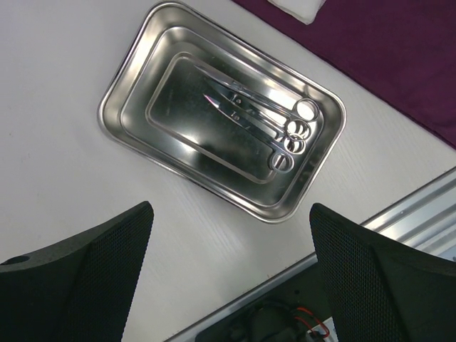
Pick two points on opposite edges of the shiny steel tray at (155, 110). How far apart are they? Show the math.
Real size ≈ 24.1 cm
Edge pixels: (125, 57), (318, 170)
Apparent size = √((318 − 125)² + (170 − 57)²) = 224 px
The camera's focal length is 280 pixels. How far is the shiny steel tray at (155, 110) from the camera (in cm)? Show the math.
Distance = focal length × real size ÷ apparent size = 280 × 24.1 ÷ 224 = 30.1 cm
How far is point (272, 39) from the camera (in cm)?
32.8
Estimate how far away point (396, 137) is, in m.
0.35
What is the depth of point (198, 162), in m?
0.34
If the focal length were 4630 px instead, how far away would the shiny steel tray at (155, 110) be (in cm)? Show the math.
Distance = focal length × real size ÷ apparent size = 4630 × 24.1 ÷ 224 = 498.1 cm
